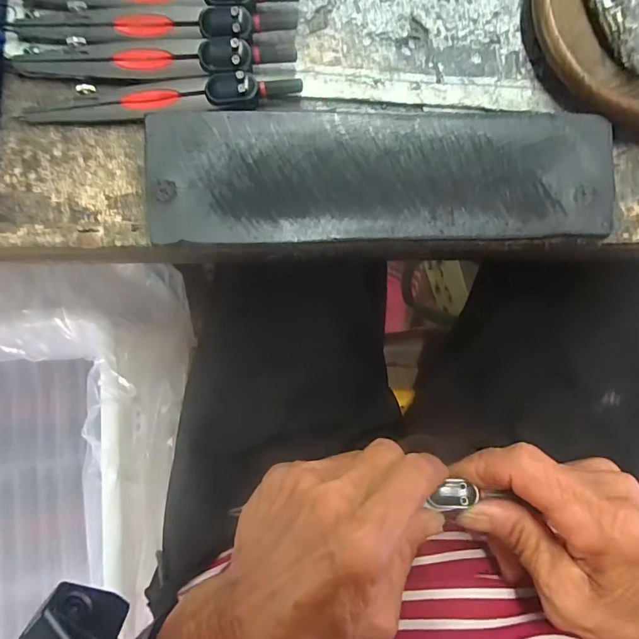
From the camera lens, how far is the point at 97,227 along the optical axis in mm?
208

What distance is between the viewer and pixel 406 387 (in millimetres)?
427

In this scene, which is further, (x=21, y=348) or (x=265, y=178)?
(x=21, y=348)

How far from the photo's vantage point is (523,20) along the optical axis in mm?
221

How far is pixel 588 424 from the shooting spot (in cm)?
28.2

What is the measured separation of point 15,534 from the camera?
526 millimetres

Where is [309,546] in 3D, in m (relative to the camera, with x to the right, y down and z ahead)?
(-0.004, 0.085, 0.169)

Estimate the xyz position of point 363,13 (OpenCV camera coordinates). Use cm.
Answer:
(2.2, -14.9, 21.8)

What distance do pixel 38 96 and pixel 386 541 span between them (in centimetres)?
24.2

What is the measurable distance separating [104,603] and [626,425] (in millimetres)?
296

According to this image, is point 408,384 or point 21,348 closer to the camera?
point 21,348

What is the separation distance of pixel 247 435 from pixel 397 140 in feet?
0.722

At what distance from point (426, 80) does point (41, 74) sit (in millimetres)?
180

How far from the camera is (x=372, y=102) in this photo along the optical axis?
0.711ft

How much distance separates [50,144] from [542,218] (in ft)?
0.758

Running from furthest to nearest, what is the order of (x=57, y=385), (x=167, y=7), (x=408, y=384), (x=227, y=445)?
(x=57, y=385) > (x=408, y=384) > (x=227, y=445) > (x=167, y=7)

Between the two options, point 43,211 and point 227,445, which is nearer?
point 43,211

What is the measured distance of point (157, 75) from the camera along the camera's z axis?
0.670 ft

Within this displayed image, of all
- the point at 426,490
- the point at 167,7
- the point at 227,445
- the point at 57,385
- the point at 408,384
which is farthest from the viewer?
the point at 57,385

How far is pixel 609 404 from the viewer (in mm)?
282

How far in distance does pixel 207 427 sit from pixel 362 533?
188 millimetres

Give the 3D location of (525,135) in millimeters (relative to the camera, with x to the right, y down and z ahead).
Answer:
(96, -86, 210)

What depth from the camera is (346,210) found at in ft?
0.667
